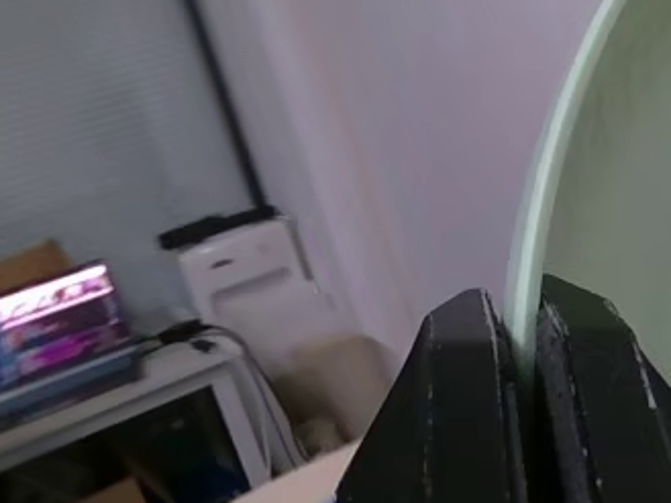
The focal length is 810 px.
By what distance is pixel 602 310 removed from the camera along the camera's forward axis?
7.8 centimetres

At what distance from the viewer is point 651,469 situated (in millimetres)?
62

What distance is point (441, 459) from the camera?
2.53 inches

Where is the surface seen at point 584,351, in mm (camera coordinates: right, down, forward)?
(23, 9, 72)

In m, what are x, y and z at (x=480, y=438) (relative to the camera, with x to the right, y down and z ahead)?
(0.012, 0.016, 0.066)

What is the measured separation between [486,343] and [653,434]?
18 mm

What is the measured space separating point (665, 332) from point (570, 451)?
0.052 m

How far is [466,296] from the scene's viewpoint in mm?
85

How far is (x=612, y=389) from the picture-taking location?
2.68 inches

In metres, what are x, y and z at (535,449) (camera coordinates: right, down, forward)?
(0.019, 0.019, 0.076)

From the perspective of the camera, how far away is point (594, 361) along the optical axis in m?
0.071

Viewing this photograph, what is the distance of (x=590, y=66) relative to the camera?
8.6cm

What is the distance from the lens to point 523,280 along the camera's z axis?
8.3cm

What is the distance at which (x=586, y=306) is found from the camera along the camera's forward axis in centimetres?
7.9
